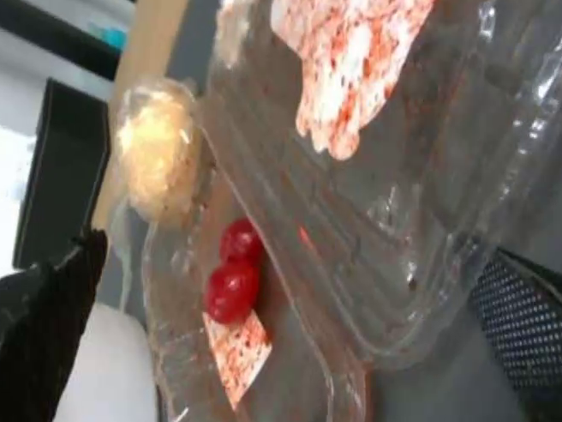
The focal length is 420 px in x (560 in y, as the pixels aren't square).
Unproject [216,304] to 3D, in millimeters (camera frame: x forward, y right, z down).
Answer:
(204, -32, 35)

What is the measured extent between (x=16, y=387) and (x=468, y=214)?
0.126 m

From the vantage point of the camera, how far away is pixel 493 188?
128 mm

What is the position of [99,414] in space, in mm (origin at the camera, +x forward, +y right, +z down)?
(247, -114, 95)

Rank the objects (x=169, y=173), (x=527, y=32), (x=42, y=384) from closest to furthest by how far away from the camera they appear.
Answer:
(x=42, y=384)
(x=527, y=32)
(x=169, y=173)

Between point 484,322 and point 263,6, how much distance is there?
0.191m

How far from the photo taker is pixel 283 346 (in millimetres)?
196

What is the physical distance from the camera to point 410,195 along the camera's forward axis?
0.154 metres

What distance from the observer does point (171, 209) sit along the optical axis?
0.304m

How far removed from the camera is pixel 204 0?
34.7 centimetres

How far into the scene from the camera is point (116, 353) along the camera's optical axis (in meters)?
0.282

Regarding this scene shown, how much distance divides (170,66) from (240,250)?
0.798ft

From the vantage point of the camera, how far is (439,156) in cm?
14.6

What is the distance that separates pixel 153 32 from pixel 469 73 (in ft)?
1.331

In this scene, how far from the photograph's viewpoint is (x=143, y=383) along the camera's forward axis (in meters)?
0.281

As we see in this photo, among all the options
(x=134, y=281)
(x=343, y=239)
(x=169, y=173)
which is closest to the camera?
(x=343, y=239)

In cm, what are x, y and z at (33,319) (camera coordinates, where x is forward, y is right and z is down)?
(8.1, -5.1, 1.7)

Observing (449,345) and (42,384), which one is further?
(449,345)

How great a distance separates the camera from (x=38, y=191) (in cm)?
57.2

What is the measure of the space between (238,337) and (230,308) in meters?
0.019

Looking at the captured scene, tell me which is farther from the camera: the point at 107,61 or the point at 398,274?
the point at 107,61

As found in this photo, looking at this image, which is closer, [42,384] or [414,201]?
[42,384]

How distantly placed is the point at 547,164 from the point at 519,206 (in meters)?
0.011
